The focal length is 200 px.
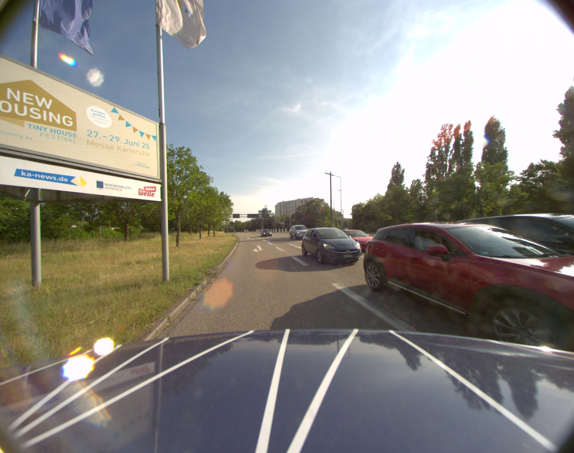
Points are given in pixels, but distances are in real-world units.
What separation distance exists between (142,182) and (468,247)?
283 inches

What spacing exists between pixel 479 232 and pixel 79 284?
1006 centimetres

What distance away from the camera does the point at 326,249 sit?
7845 millimetres

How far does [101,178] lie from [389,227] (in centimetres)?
4842

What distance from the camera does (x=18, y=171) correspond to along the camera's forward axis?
3.34m

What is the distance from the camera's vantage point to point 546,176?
36.7 metres

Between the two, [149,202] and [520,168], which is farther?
[520,168]

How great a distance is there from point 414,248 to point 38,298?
878 cm

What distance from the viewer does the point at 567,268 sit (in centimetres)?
246

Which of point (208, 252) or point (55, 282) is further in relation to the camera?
point (208, 252)

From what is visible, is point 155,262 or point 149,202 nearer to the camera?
point 149,202

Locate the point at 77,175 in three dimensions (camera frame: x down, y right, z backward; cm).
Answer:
(-104, -416, -398)

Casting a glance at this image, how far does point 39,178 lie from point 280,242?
19254mm

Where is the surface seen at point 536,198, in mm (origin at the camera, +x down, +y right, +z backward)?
(-5726, 47826, -38890)

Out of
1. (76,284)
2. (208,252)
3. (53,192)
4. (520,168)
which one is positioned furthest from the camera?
(520,168)

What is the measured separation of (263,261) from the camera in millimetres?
10355

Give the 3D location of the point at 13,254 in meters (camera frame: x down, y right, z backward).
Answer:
(1.73, -18.58, -13.65)

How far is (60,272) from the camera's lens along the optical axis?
28.6 ft

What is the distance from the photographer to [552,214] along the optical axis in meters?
37.1

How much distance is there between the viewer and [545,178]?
36456mm

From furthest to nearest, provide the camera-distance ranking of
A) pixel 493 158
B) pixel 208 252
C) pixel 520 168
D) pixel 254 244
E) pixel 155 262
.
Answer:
pixel 493 158 > pixel 520 168 > pixel 254 244 > pixel 208 252 > pixel 155 262

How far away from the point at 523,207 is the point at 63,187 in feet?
211

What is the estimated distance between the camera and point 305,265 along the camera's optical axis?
849 centimetres
